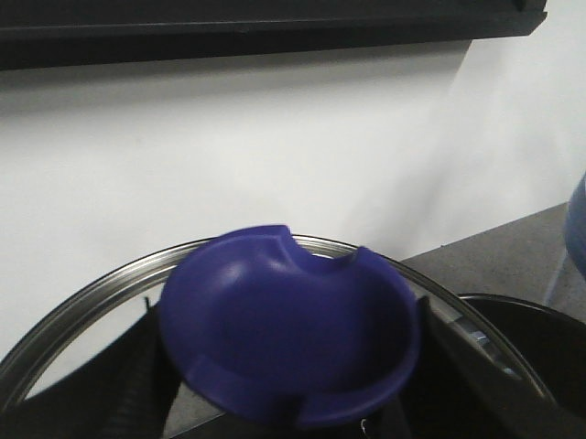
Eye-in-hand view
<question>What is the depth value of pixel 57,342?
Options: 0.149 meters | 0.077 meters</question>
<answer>0.149 meters</answer>
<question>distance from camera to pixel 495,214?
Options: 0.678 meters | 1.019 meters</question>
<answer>0.678 meters</answer>
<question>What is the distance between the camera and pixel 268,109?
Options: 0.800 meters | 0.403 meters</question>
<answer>0.403 meters</answer>
